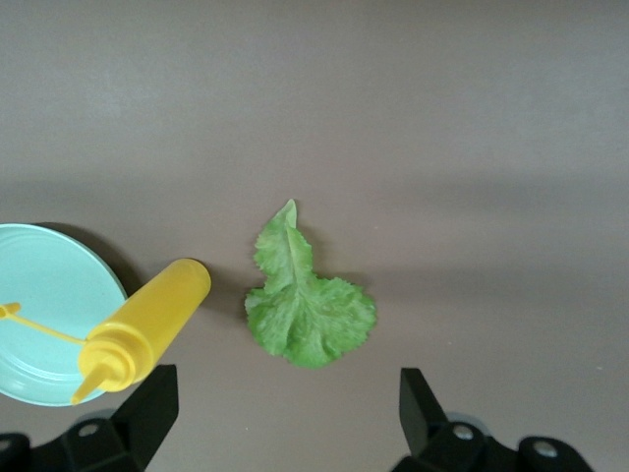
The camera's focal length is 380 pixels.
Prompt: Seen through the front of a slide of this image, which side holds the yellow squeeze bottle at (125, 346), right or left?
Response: left

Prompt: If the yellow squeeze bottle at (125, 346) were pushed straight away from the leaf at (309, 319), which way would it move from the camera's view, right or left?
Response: left

